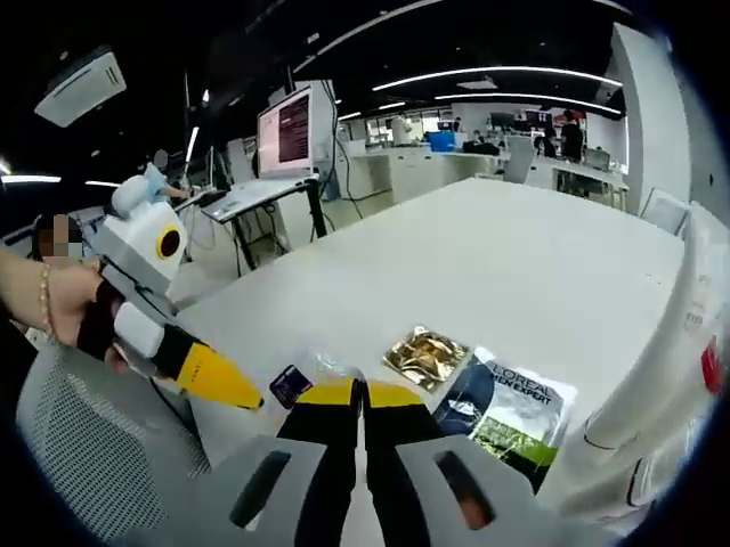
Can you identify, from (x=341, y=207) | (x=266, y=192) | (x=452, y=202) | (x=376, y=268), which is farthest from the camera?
(x=341, y=207)

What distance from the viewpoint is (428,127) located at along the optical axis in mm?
4663

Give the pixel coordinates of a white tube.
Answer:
[666,377]

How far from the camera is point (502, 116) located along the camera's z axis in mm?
3577

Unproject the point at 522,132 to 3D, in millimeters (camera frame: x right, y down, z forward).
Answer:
(3229, -2846, 3399)

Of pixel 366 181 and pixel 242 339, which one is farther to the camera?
pixel 366 181

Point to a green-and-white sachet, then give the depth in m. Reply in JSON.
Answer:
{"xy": [512, 411], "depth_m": 0.144}

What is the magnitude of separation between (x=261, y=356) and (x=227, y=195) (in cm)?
59.3

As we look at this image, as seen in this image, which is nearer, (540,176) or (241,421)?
(241,421)

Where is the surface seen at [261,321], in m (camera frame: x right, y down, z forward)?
(-0.138, 0.066, 0.310)

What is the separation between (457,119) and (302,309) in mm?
5860

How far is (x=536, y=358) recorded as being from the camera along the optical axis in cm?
18.3

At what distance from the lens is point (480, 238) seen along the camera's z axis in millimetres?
422

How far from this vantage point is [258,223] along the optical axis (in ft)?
8.109

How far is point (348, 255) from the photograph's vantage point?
442mm

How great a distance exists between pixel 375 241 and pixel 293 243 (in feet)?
5.538

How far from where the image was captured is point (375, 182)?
3.667m

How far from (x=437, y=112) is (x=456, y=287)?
5.880 meters

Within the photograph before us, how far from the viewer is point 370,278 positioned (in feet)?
1.193
